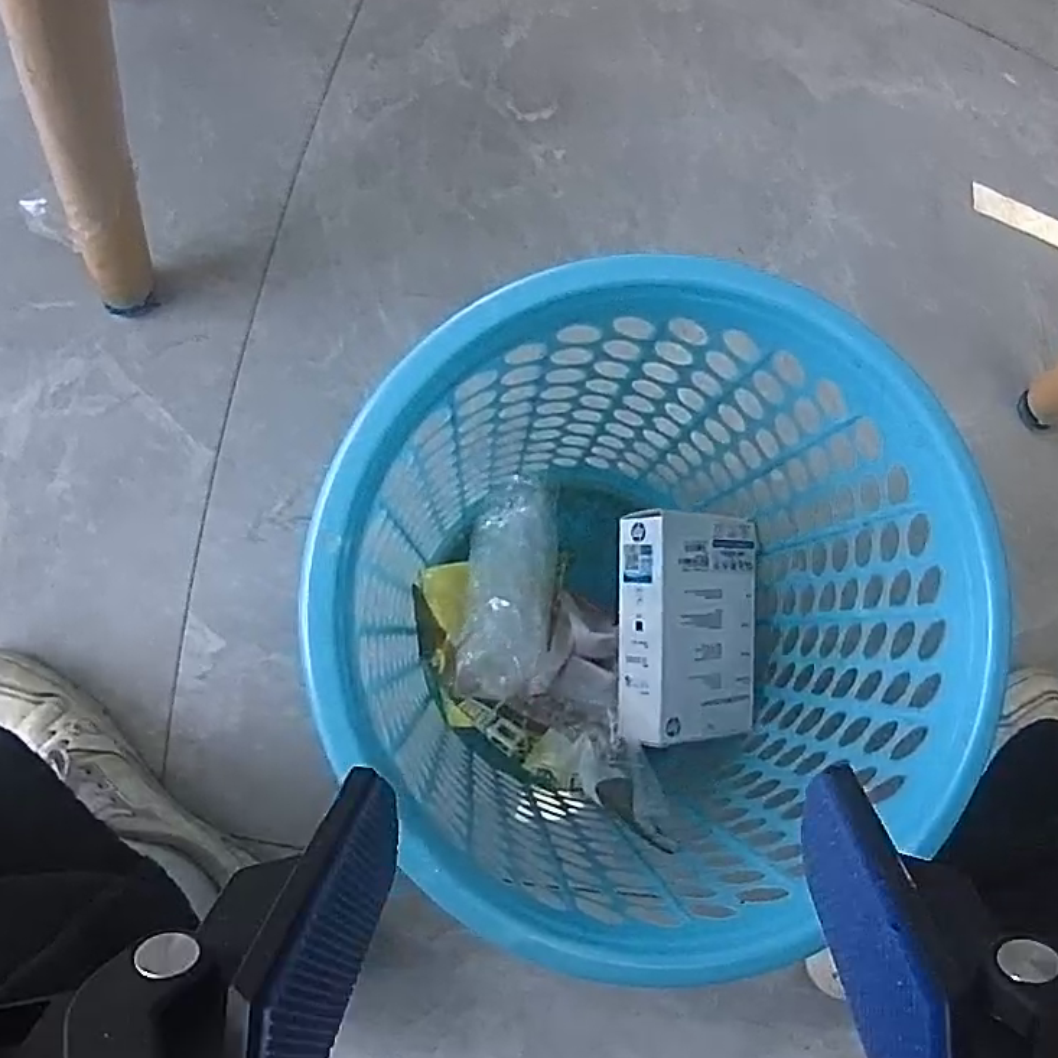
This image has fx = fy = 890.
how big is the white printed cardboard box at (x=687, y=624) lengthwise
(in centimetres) Approximately 10.3 centimetres
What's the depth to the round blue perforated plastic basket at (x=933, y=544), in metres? Approximately 0.315 metres
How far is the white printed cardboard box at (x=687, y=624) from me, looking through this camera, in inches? Approximately 15.3 inches
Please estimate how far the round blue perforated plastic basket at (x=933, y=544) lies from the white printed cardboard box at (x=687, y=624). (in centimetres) Approximately 11.7 centimetres
